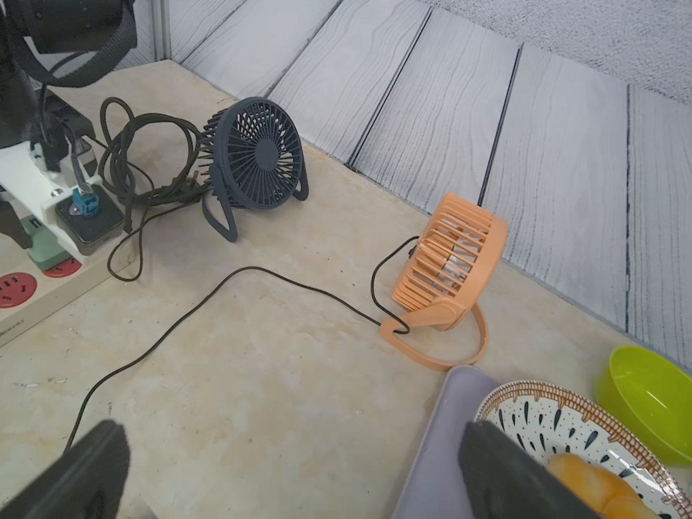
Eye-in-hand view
Q: Is the gap between the fingertips and the dark blue fan seen at x=254, y=153 smaller than 260 mm? True or false?
A: False.
